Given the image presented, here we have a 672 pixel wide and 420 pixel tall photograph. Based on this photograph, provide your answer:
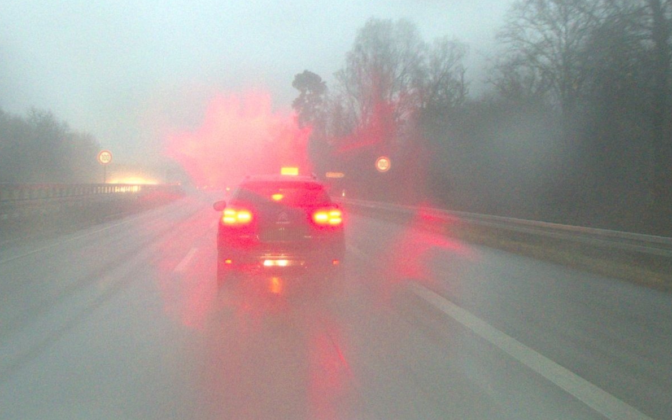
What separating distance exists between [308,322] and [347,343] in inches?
21.5

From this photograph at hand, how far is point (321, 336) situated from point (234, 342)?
1108mm

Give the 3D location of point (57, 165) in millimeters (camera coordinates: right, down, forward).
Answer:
(-14253, -2191, 45958)

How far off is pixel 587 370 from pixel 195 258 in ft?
17.7

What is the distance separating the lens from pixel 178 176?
47.5m

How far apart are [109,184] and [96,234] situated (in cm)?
253

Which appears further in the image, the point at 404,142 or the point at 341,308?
the point at 404,142

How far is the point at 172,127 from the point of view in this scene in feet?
155

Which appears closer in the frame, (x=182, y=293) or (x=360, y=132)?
(x=182, y=293)

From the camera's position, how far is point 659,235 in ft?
77.8

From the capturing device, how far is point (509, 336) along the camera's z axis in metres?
9.53

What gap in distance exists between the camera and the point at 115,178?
4682 centimetres

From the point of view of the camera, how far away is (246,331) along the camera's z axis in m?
11.2

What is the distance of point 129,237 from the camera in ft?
154

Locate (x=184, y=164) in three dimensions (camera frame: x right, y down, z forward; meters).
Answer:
(-7.97, -2.28, 47.44)

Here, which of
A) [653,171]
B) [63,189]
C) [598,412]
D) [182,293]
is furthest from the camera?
[63,189]

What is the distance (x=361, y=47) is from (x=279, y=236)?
37.2m

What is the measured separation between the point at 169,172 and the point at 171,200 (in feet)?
4.67

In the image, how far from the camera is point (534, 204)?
41.9 metres

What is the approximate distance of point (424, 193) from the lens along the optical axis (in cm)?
4811

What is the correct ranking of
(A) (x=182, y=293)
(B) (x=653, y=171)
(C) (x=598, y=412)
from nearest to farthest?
1. (C) (x=598, y=412)
2. (A) (x=182, y=293)
3. (B) (x=653, y=171)

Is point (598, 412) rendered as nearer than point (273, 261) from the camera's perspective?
Yes

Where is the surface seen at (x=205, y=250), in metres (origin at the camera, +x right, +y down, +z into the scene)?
(-1.65, 0.50, 11.44)
